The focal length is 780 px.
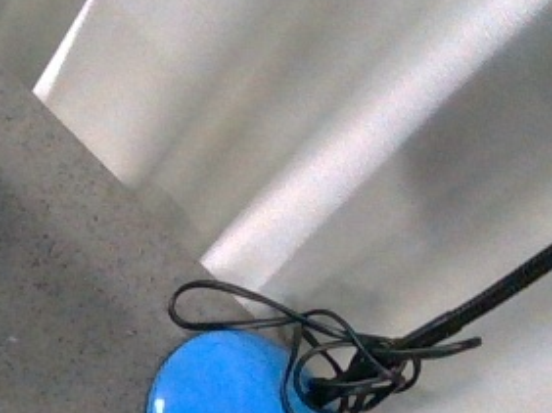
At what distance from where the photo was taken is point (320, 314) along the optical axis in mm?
503

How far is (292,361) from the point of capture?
433 mm

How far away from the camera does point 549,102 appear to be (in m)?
0.385

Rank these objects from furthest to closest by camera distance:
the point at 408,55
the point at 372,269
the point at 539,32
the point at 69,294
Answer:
the point at 372,269, the point at 69,294, the point at 408,55, the point at 539,32

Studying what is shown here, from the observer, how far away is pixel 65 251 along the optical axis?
0.447 meters

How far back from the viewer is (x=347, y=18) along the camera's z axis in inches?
17.55

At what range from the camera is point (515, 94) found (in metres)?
0.382

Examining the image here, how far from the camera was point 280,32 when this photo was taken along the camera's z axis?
457 millimetres

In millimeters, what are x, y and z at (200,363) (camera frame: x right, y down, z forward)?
(-43, 90, 440)

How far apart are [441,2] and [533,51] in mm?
51

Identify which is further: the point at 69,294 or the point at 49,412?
the point at 69,294

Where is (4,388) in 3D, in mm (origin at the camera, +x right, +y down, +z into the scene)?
(-136, 91, 372)

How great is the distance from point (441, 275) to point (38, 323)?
236 mm

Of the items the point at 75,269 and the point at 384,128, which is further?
the point at 75,269

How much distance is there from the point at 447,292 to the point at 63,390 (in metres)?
0.235

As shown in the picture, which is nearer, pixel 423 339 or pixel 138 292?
pixel 423 339

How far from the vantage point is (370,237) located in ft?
1.538

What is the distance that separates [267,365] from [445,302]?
11.7 cm

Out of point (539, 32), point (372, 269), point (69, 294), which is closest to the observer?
point (539, 32)

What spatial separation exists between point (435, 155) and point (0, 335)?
0.242m

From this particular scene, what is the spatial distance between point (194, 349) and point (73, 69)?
0.189 m

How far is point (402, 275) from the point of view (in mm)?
489

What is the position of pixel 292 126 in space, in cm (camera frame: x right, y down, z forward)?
(0.9, -4.8, 48.4)
